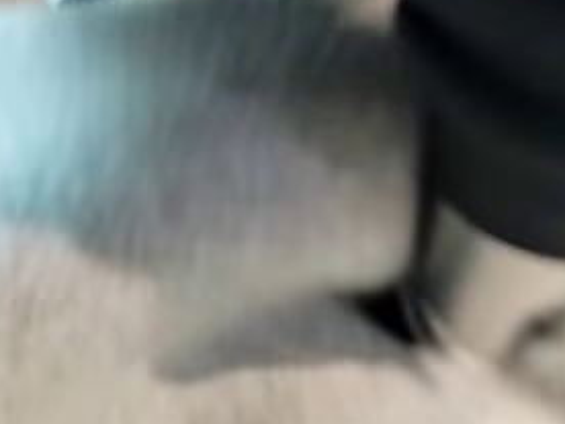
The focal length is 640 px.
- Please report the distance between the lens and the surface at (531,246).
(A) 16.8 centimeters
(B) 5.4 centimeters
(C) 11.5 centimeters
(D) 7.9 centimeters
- (D) 7.9 centimeters
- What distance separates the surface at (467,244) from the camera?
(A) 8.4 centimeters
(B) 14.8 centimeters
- (A) 8.4 centimeters
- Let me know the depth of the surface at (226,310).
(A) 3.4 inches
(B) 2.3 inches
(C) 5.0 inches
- (A) 3.4 inches
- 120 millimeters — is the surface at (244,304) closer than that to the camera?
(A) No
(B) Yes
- (B) Yes
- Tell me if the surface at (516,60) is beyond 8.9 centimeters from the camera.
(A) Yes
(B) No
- (B) No
